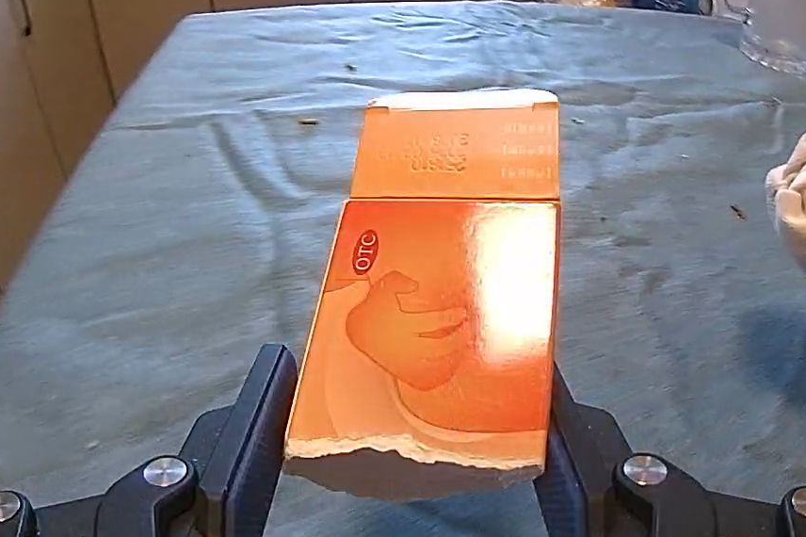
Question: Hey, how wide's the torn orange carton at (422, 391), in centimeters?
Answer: roughly 4.5 cm

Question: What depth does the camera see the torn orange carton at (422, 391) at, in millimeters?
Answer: 98 mm.

